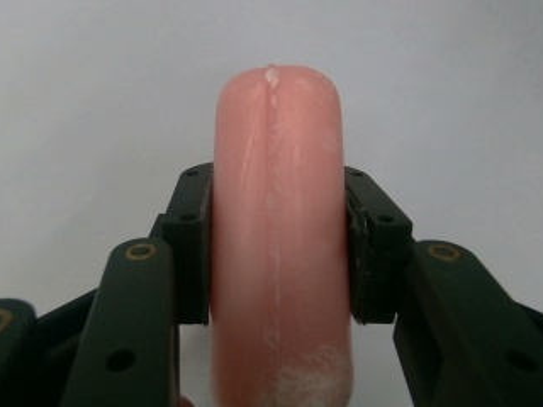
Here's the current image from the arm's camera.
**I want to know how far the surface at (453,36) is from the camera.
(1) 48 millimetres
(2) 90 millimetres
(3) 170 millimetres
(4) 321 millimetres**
3

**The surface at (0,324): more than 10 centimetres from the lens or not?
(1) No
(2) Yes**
1

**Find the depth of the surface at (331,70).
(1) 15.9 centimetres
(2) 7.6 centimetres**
1

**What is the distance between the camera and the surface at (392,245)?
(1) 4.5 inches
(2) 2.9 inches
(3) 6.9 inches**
2

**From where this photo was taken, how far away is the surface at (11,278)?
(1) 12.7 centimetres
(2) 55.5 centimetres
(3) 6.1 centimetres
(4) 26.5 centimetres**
1

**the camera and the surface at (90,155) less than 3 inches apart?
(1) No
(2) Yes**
1

